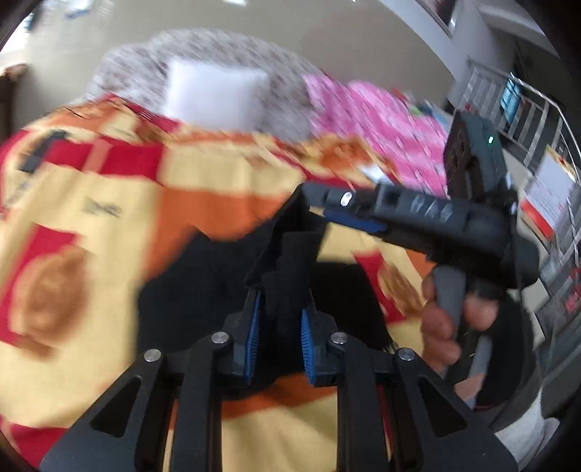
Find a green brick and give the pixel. Not in this picture.
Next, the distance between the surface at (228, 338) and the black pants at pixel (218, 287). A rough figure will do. 10 centimeters.
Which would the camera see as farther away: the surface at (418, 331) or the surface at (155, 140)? The surface at (155, 140).
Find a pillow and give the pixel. (214, 94)
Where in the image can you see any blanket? (91, 203)
